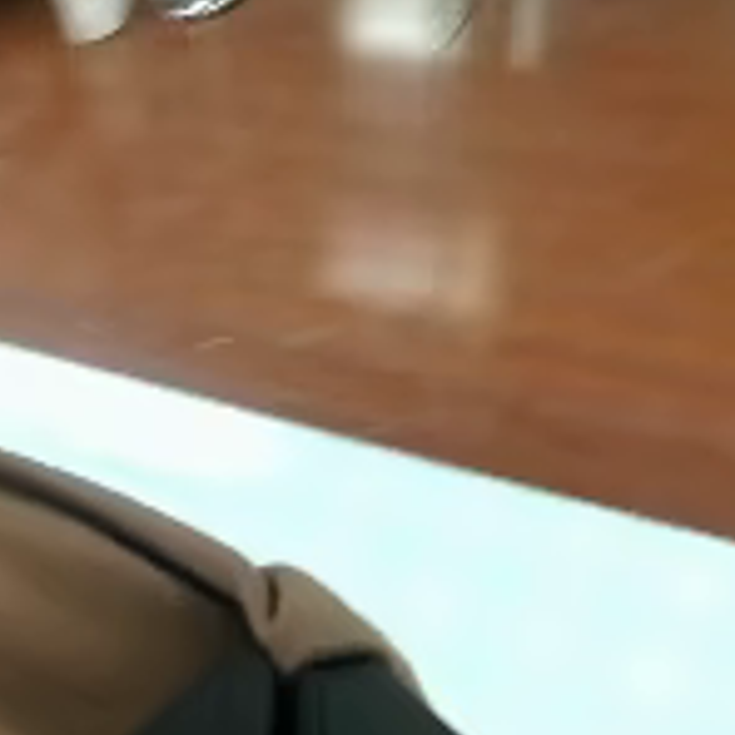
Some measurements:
### the depth at pixel <240, 523>? (in centimetres) Format: JSON
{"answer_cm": 81.6}

### If I drew a straight line from pixel <653, 558> to pixel <648, 613>, how long would it be? (in centimetres) Format: JSON
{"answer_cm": 4.3}

### Guess how far pixel <623, 677> is from the lens. (in centimetres) Format: JSON
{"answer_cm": 71.4}

### distance from camera to pixel <414, 603>? (in centimetres) Format: JSON
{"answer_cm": 75.9}

